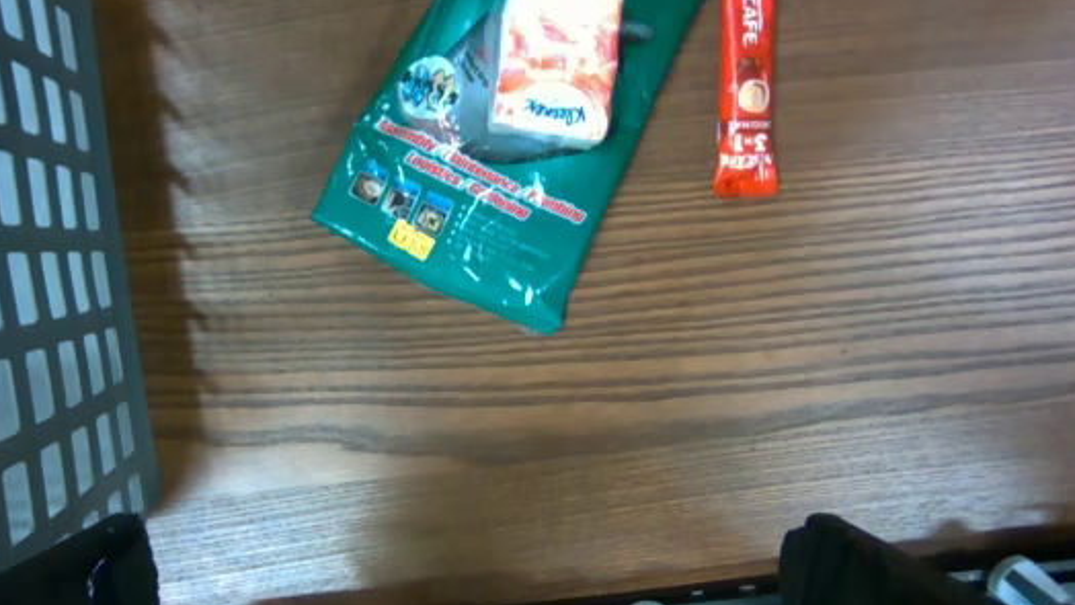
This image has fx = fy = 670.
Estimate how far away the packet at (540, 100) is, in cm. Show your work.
True size ≈ 12.6 cm
Edges: (408, 43), (637, 143)
Size in pixels = √((637 - 408)² + (143 - 43)²) = 250 px
Depth = focal length × true size / size in pixels = 670 × 12.6 / 250 = 33.8 cm
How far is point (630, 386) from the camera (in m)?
0.36
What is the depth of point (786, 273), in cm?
36.0
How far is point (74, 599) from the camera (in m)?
0.08
